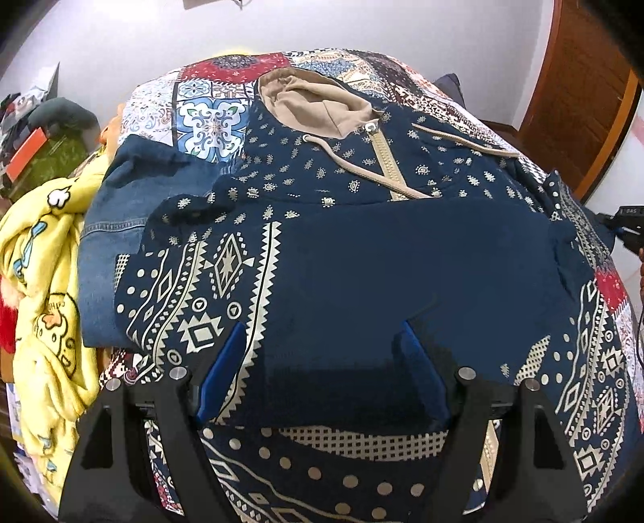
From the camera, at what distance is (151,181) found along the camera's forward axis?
0.26 metres

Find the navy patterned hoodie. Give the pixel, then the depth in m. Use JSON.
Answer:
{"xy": [362, 262], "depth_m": 0.153}

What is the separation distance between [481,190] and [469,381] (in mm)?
168

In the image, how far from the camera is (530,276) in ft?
0.43

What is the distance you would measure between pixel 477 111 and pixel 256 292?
1.98 metres

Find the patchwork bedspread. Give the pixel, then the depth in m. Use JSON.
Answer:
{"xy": [209, 117], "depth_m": 0.319}

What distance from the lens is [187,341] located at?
0.451ft

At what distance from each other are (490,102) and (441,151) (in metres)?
1.86

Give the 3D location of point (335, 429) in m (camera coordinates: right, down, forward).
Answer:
(0.007, 0.091, 0.109)

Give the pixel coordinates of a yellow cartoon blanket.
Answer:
(48, 282)

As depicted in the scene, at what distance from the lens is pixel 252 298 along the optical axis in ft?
0.49

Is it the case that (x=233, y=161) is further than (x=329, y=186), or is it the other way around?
(x=233, y=161)

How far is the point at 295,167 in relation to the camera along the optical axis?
21.3 centimetres

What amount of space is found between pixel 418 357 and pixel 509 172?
0.764 ft

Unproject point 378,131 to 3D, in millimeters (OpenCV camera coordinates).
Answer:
(51, -115, 198)

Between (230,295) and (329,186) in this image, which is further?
(329,186)

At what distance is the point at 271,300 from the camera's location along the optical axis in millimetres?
148

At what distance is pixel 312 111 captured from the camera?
0.845 ft

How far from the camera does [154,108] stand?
279mm

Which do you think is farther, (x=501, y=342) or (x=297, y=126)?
(x=297, y=126)
